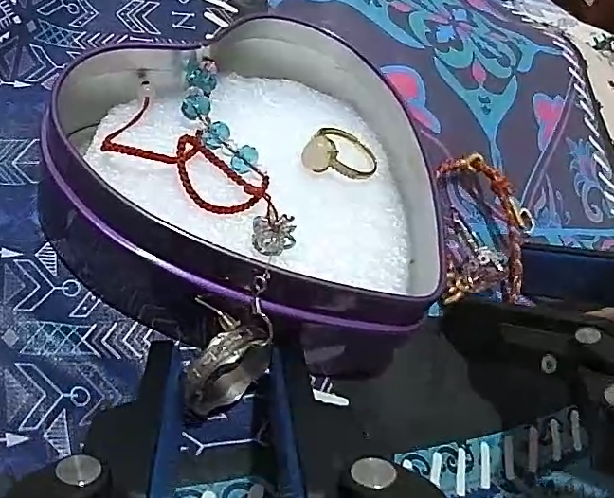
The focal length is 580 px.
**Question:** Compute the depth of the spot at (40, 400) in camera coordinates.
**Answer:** 10.7 cm

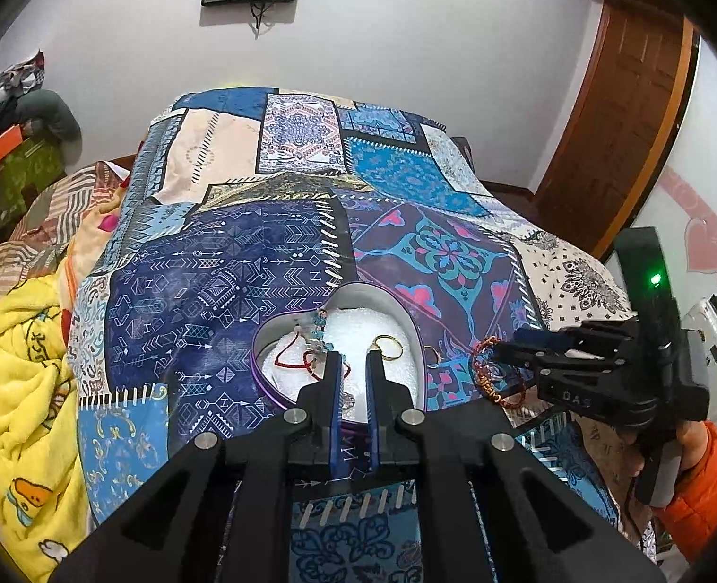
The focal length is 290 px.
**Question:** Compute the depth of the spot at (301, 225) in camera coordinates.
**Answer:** 23.8 cm

